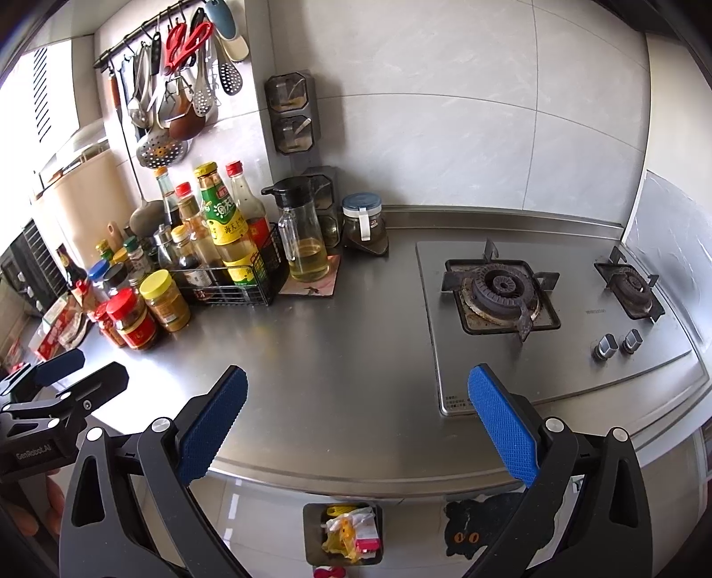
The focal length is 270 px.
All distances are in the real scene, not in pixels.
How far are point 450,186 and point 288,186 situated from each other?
1.304ft

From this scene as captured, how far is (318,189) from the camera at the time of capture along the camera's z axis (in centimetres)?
53.3

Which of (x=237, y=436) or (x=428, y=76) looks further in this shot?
(x=428, y=76)

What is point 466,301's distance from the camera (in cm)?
44.5

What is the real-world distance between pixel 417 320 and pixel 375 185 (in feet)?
1.16

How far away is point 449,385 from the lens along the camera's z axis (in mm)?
332

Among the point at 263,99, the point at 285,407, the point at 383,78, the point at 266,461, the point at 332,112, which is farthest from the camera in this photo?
the point at 332,112

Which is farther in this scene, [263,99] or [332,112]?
[332,112]

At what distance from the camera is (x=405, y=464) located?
0.27 m

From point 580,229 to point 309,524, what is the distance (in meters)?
1.14

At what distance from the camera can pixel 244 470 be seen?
0.882ft

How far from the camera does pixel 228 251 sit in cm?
41.6

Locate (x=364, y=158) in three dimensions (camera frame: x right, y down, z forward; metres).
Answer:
(0.021, -0.307, 0.571)

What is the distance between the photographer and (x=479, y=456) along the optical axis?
0.858 feet

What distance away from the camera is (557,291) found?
436mm

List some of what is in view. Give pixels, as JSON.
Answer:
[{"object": "steel gas hob", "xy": [534, 311]}]

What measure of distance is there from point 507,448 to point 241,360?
40.8 cm

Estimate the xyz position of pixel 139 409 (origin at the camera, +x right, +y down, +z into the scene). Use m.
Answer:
(-0.364, 0.198, 0.324)
